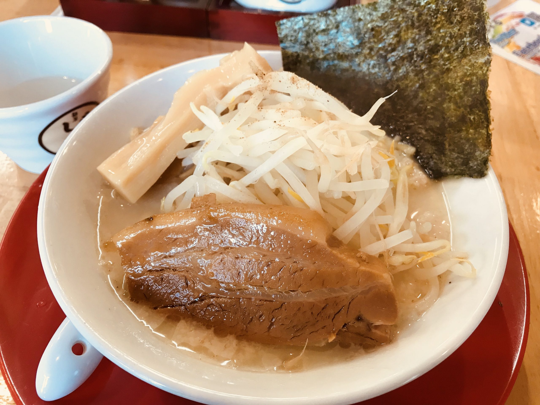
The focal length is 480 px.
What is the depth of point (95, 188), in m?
0.244
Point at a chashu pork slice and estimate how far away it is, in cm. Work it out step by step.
Pixel: (259, 274)
Edge pixels: (115, 242), (396, 304)
Size in pixels = sqrt((396 - 115)^2 + (304 - 242)^2) = 288 px
Real size: about 11.7 cm
Distance = focal length * real size / size in pixels = 480 * 11.7 / 288 = 19.5 cm
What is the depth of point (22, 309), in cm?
21.3
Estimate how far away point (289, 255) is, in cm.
19.0
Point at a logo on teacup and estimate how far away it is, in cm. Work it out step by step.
Pixel: (63, 127)
Edge pixels: (41, 147), (96, 101)
Size in pixels = sqrt((96 - 41)^2 + (147 - 101)^2) = 72 px
Real size: about 3.9 cm
Distance = focal length * real size / size in pixels = 480 * 3.9 / 72 = 26.0 cm
